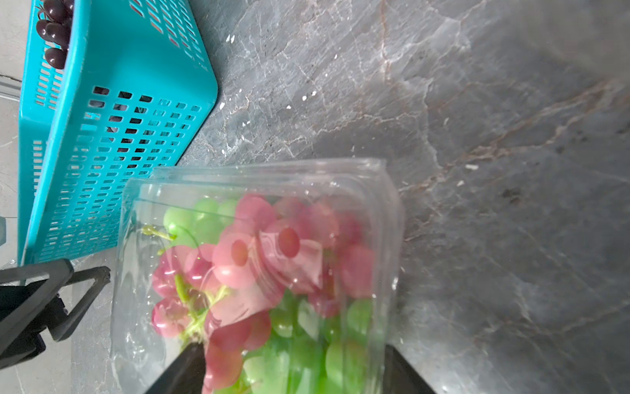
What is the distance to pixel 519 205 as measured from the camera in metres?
0.106

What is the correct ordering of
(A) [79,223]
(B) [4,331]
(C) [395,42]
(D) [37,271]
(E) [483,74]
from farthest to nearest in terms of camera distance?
(A) [79,223] > (D) [37,271] > (B) [4,331] > (C) [395,42] > (E) [483,74]

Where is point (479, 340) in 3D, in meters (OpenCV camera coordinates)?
(0.067, 0.055, 0.109)

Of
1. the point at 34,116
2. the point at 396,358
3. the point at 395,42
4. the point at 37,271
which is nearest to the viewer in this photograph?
the point at 396,358

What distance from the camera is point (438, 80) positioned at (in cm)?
12.6

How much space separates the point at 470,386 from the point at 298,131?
5.94 inches

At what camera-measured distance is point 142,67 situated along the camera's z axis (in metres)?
0.155

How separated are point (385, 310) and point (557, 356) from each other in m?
0.061

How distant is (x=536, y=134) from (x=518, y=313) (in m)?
0.064

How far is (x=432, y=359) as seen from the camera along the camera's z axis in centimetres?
11.8

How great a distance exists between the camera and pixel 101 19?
12.8 centimetres

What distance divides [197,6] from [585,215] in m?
0.326

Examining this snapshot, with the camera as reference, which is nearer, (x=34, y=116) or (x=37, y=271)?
(x=37, y=271)

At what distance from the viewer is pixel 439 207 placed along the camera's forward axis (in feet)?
0.398

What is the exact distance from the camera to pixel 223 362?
89mm

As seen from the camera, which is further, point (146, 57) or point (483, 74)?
point (146, 57)

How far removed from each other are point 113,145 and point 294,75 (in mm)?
144

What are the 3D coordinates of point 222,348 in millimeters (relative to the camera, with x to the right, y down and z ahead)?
(-35, 53, 91)

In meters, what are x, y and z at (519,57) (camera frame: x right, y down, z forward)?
(0.079, -0.050, 0.110)

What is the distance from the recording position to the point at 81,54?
124 millimetres

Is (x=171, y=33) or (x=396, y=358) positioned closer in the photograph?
(x=396, y=358)

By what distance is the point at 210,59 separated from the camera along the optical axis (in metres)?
0.240

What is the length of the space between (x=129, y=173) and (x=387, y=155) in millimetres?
223
